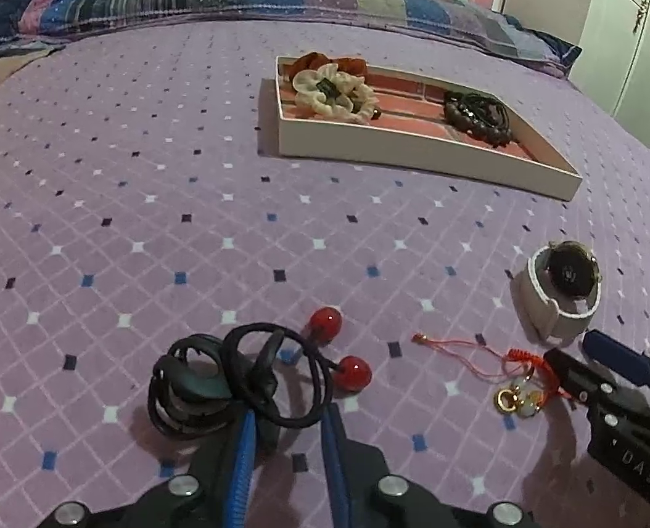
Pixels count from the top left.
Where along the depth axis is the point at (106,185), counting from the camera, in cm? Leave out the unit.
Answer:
24.7
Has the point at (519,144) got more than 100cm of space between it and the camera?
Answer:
No
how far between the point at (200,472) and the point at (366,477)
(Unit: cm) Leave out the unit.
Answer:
3.8
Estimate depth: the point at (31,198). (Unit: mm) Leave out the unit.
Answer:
229
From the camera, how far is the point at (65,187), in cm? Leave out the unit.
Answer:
24.1
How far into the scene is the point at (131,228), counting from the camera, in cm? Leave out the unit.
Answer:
21.3
